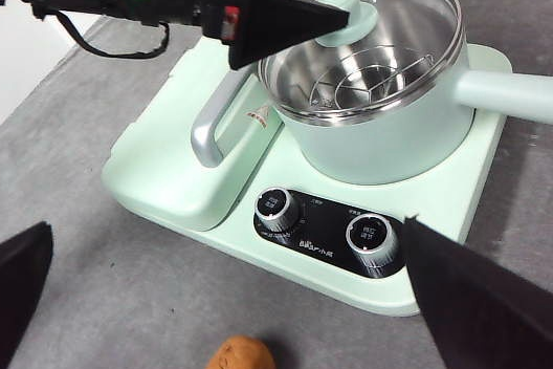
(1) Pushing a blind up over this picture from the bottom, which disappears first: the knob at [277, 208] or the chrome handle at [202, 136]?
Solution: the knob
(2) To drag a selection box from the center of the chrome handle to the center of the potato in top-origin pixel coordinates, would the y displacement be negative or positive?
Solution: positive
